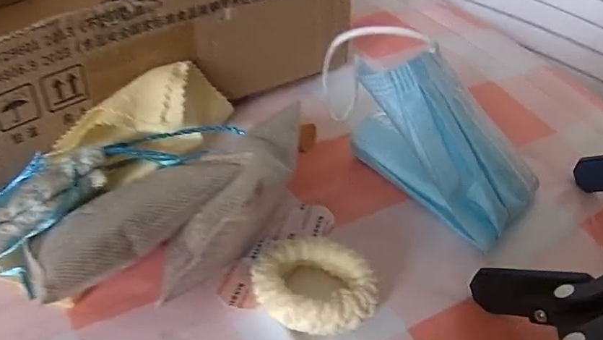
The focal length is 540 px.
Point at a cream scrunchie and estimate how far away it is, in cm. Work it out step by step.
Pixel: (354, 303)
Endpoints: (252, 286), (377, 286)
Size in pixels = 377 - 252 = 125 px
Actual size: about 4.5 cm
Depth = focal length * actual size / size in pixels = 540 * 4.5 / 125 = 19.4 cm
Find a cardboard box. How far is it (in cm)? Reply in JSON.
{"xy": [1, 42], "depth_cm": 20.0}
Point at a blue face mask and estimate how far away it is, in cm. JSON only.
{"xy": [426, 137], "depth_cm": 19.8}
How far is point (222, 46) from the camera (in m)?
0.259
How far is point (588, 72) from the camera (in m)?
0.406
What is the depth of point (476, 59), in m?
0.328
